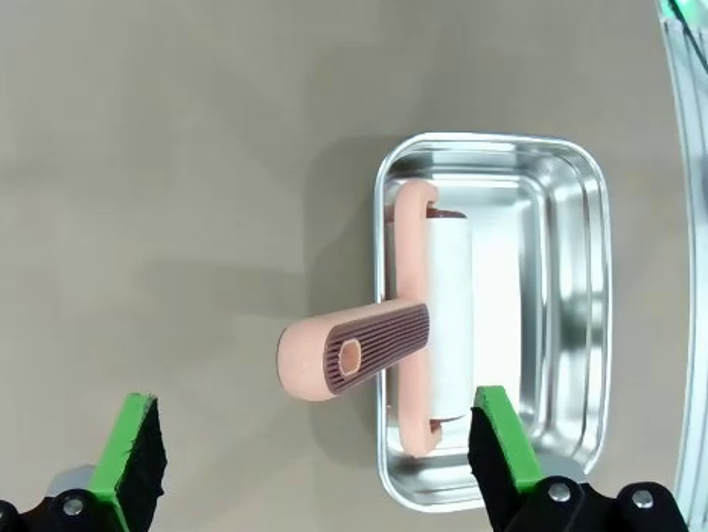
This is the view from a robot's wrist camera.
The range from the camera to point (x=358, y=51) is 31cm.
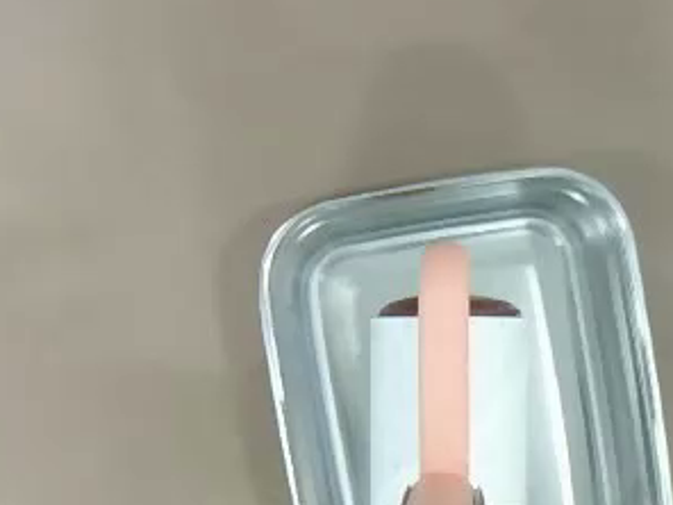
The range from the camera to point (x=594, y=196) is 27cm.
